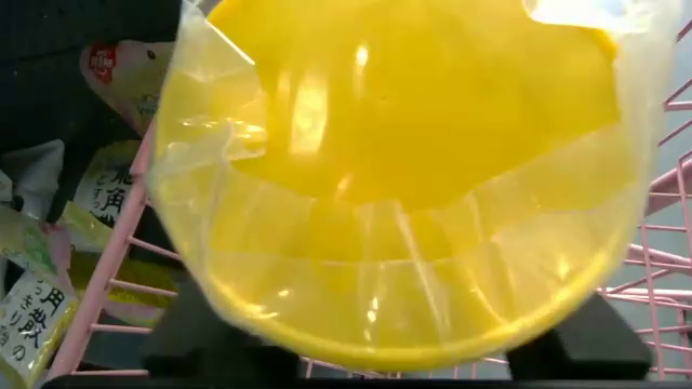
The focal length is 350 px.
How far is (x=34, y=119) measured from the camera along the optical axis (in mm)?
490

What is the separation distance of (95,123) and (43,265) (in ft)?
1.044

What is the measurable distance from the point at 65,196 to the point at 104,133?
4.62 inches

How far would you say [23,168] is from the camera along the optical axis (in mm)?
516

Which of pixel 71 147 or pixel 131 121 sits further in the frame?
pixel 71 147

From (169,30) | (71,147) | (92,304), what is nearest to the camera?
(92,304)

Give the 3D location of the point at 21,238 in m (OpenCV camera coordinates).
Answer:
(-0.219, 0.028, 0.241)

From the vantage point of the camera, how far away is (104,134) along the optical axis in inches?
19.60

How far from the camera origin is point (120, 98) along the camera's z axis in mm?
308

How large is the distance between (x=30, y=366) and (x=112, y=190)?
211 millimetres

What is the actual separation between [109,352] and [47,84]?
0.316 m

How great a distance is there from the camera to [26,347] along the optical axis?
0.400 m

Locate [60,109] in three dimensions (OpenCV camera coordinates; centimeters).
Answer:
(-36.7, -11.2, 45.7)

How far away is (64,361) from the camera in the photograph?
15.5 cm

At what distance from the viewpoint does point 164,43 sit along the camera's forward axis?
0.272 m

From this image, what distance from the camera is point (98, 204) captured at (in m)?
0.470

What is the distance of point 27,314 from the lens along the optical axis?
41.8cm

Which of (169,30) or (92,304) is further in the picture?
(169,30)

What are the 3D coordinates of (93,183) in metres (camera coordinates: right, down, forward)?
(-0.348, -0.019, 0.492)

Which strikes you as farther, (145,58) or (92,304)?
(145,58)

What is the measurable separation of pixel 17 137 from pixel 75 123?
0.491 ft

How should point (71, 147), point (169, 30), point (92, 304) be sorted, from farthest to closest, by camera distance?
point (71, 147) → point (169, 30) → point (92, 304)

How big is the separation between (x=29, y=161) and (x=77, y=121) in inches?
4.86
